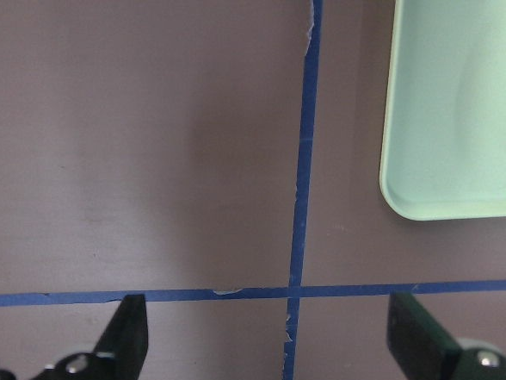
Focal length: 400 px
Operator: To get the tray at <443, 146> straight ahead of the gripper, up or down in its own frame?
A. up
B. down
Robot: A
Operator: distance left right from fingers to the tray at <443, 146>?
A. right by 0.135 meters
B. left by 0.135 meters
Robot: A
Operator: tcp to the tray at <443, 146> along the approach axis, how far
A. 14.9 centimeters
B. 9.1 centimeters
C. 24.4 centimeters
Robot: A
